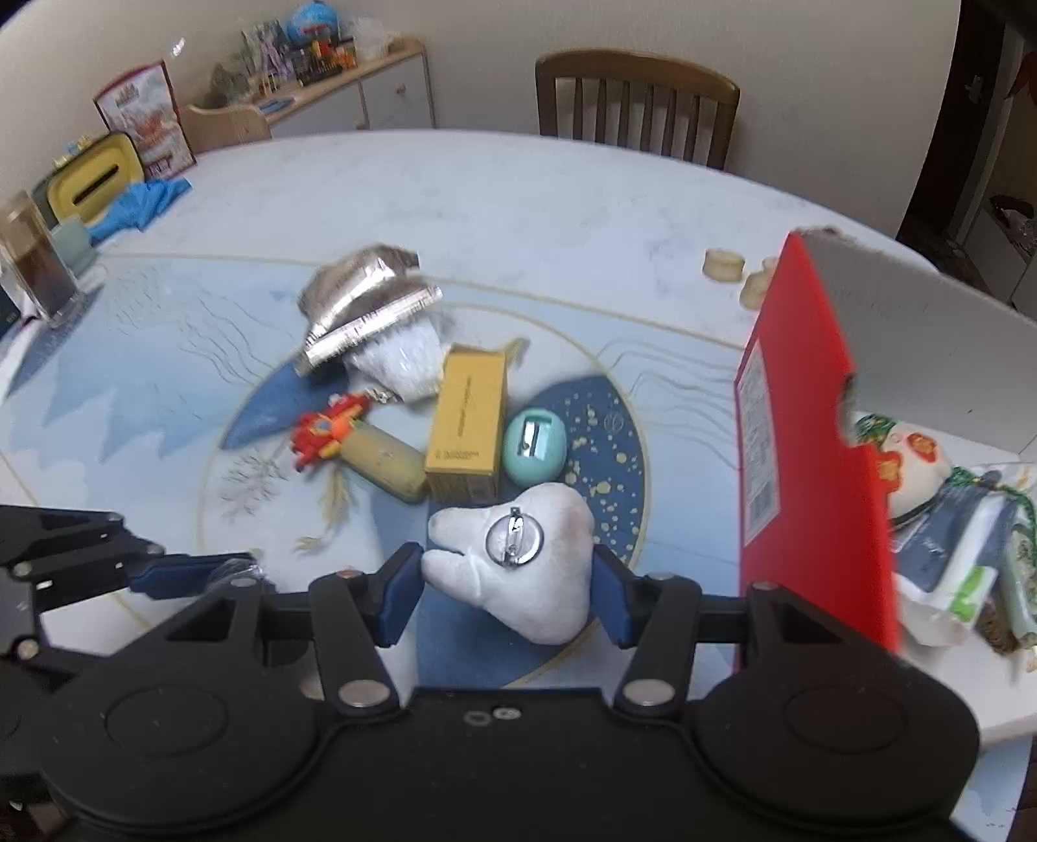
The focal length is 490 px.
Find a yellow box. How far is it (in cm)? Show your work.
Pixel: (462, 457)
Endpoints: (432, 423), (502, 429)
Apparent size = sqrt((502 - 432)^2 + (429 - 423)^2) = 70 px
Actual size: about 3.2 cm
Distance from the camera = focal length * actual size / apparent size = 490 * 3.2 / 70 = 22.4 cm
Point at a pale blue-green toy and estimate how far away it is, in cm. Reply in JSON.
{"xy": [535, 436], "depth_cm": 22.9}
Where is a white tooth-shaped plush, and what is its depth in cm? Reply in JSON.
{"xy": [542, 598], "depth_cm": 12.8}
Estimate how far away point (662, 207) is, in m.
0.389
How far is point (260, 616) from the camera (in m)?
0.074
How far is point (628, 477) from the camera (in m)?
0.236
